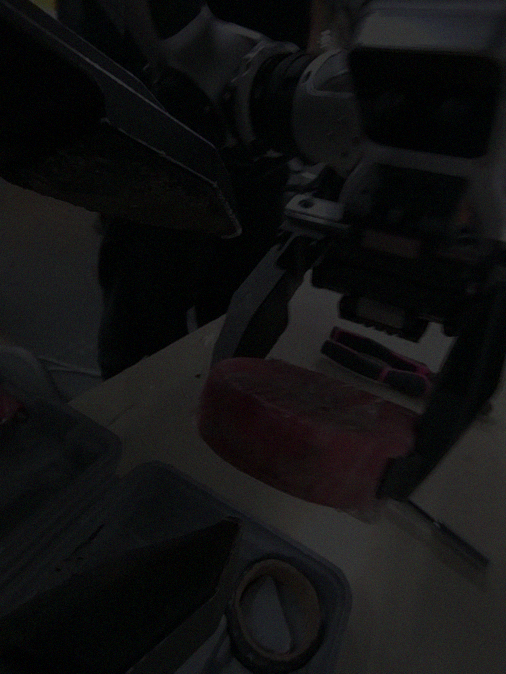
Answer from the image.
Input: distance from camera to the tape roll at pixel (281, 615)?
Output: 17.6 cm
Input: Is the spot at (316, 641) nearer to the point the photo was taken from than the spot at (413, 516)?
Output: yes
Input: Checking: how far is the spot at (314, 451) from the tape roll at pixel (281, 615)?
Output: 13.2 cm
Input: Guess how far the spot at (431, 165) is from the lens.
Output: 13.7 cm
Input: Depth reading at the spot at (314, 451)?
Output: 8.7 cm
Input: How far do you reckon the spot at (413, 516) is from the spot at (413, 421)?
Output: 17.6 cm
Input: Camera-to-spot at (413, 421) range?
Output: 11.3 cm
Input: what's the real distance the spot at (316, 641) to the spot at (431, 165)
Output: 18.9 cm
